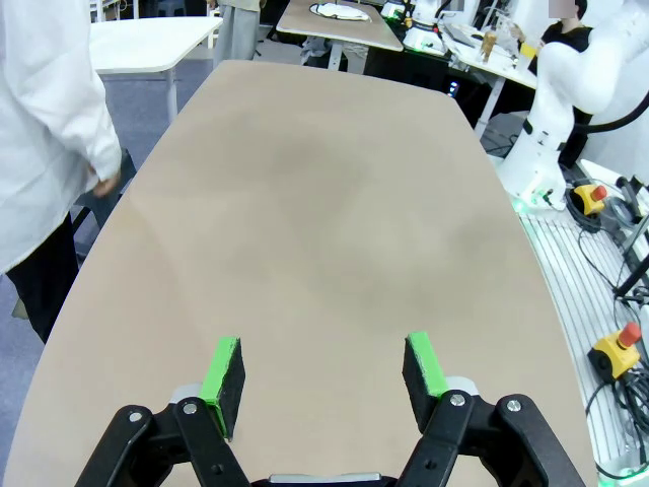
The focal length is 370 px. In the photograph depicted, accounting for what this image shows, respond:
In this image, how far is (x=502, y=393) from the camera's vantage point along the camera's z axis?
0.338 metres

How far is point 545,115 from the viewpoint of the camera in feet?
2.258

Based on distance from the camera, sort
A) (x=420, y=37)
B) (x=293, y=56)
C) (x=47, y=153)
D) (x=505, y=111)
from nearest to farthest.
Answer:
(x=47, y=153)
(x=420, y=37)
(x=505, y=111)
(x=293, y=56)

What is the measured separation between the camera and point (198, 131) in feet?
1.890

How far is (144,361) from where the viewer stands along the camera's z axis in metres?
0.306

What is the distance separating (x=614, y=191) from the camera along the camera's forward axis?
88.8cm

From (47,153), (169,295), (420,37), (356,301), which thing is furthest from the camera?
(420,37)

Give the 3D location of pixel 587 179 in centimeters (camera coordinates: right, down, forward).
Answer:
(84.2, -22.5, 94.4)

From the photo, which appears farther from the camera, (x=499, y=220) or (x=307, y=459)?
(x=499, y=220)

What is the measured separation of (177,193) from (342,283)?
25.1cm

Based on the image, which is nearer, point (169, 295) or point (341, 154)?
point (169, 295)

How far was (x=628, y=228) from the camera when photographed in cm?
81.1

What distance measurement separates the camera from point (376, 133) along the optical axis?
25.67 inches

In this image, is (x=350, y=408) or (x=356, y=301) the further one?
(x=356, y=301)

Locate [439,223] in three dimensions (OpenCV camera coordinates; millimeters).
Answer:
(166, -37, 506)

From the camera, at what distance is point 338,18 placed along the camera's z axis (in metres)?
1.668

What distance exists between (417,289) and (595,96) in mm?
587

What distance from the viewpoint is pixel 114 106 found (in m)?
2.264

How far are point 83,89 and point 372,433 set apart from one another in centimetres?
55.3

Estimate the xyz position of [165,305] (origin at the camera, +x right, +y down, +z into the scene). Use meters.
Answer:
(-0.161, 0.057, 0.350)

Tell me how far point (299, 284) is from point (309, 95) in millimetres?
484

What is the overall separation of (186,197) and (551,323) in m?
0.512

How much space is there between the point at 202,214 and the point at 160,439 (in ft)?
1.271
